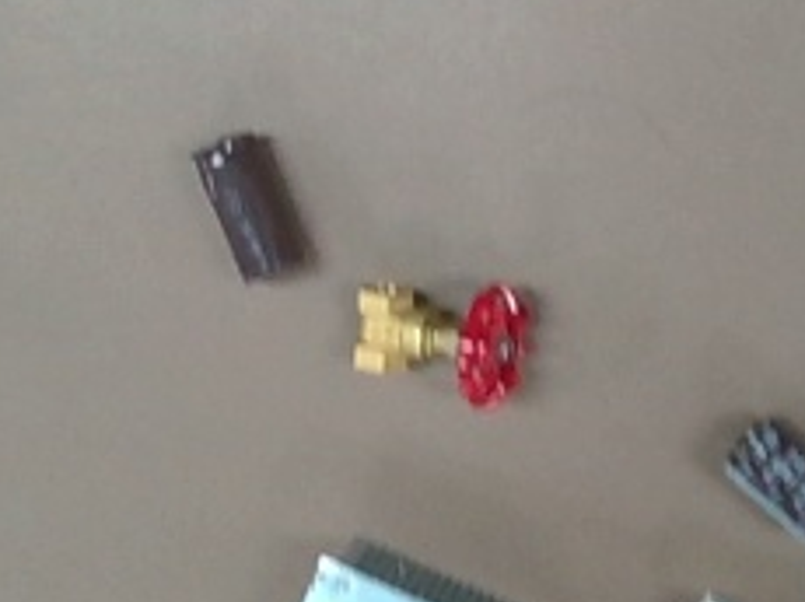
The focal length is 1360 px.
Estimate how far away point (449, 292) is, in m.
0.595
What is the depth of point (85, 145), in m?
0.614
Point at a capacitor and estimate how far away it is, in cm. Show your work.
Location: (253, 204)
Opposite edges: (226, 138), (282, 278)
Span in pixels = sqrt((282 - 226)^2 + (278 - 138)^2) = 151 px
Actual span: about 6.4 cm
Distance from the camera = focal length * actual span / span in pixels = 1360 * 6.4 / 151 = 57.6 cm
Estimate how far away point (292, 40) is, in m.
0.593
